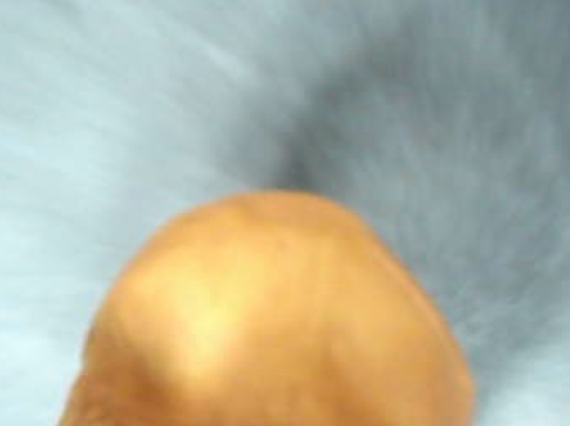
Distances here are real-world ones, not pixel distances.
1. From pixel (254,137), how far is pixel (73,34)?
~3.7 cm
2. From pixel (427,196), how far is pixel (312,208)?
~5.1 cm
3. From pixel (141,68), how far is pixel (552,154)?
~7.4 cm
4. Find out if pixel (73,34) is farther than 20 cm from the camera
no
5. What's the z-distance of pixel (427,196) from the camera?
~14.0 cm
